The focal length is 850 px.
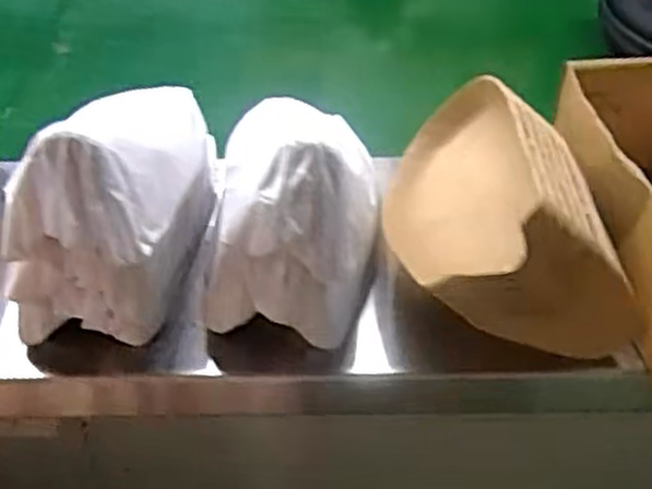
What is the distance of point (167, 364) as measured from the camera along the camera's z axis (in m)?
0.525

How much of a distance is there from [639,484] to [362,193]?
52.6 cm

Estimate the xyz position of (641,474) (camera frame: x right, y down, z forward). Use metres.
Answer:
(0.303, 0.221, 0.834)

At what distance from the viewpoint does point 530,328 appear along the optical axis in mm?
505

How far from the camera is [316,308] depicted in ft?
1.624

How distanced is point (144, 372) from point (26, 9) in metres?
0.623

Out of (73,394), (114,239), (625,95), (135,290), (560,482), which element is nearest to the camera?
(114,239)

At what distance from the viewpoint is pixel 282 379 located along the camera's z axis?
1.721 feet

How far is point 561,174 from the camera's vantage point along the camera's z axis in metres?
0.508

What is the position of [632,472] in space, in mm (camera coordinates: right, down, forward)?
(295, 219, 835)

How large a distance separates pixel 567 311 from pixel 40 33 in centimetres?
69.6

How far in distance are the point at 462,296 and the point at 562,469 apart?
1.370ft

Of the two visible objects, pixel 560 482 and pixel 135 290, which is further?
pixel 560 482

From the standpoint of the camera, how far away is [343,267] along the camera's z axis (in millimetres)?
474

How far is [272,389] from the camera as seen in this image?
528 millimetres

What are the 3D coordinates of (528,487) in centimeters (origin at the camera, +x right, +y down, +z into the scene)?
(20.2, 24.4, 86.5)

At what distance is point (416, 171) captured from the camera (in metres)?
0.623

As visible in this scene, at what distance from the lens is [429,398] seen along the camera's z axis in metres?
0.539

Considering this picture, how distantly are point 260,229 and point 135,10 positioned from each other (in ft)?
1.928

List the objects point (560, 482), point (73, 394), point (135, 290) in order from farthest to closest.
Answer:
point (560, 482), point (73, 394), point (135, 290)

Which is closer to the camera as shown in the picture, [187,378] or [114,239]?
[114,239]

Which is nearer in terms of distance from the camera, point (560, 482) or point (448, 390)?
point (448, 390)

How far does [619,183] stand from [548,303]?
0.104 meters
